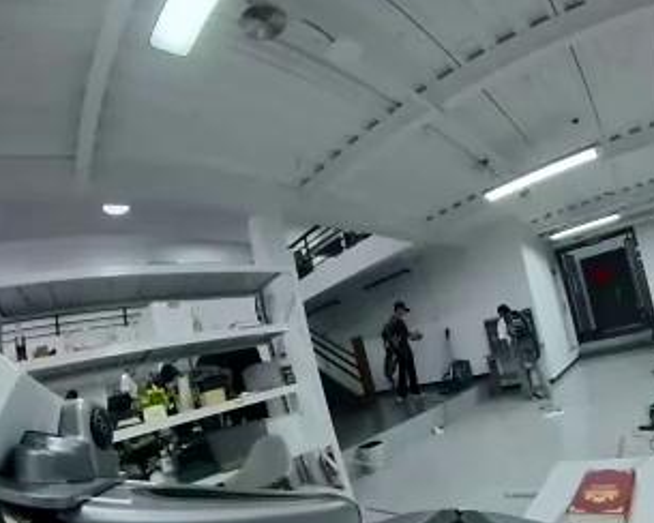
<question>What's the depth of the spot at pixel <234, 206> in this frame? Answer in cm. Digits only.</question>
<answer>309.4</answer>
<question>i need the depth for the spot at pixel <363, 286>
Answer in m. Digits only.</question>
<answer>6.673</answer>
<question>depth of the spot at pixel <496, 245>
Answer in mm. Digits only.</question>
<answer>4839</answer>
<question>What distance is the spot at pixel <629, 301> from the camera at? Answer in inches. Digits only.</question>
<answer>169.2</answer>
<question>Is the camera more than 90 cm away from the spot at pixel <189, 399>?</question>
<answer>Yes.</answer>
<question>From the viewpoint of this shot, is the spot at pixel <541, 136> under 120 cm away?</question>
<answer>No.</answer>
